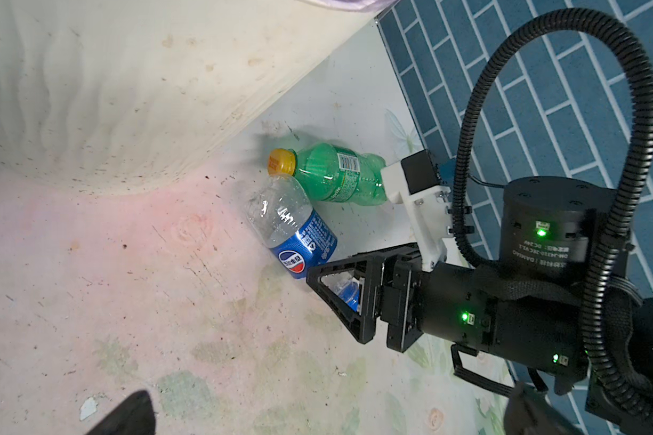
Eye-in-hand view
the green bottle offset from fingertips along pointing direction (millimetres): 296
